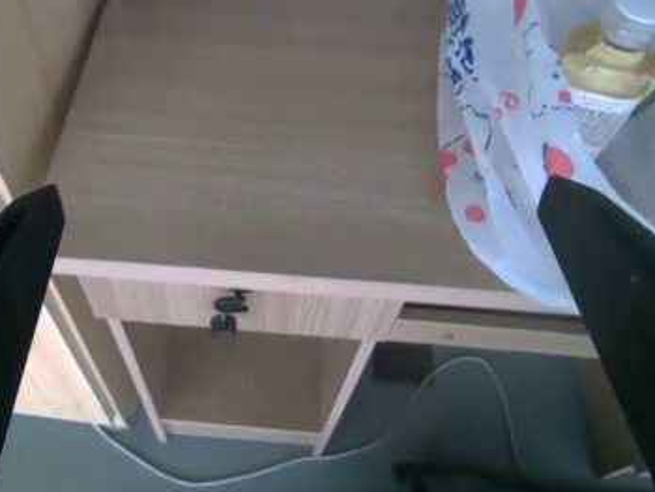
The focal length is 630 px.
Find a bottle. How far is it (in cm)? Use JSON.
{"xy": [609, 51], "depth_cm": 39.9}
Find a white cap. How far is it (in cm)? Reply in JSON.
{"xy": [639, 14], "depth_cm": 38.0}
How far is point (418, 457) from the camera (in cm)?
103.7
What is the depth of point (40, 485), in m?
1.010
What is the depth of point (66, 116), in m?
0.588
